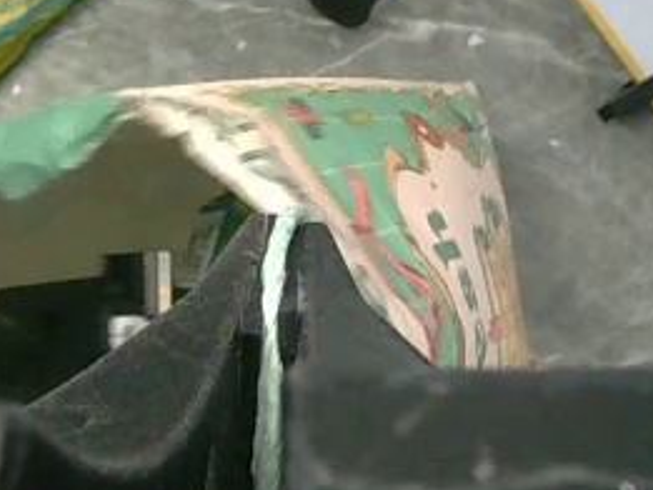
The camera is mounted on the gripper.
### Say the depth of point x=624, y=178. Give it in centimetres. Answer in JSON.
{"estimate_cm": 58.1}

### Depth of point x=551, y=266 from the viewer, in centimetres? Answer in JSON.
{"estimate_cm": 55.7}

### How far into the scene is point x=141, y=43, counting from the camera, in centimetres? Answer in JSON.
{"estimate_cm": 52.7}

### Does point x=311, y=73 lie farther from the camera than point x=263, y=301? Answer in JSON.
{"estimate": true}

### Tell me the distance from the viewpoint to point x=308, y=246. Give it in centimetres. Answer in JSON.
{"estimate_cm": 13.2}

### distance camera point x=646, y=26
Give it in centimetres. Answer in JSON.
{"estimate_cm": 56.2}

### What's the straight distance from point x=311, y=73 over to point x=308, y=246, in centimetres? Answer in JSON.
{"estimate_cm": 42.6}

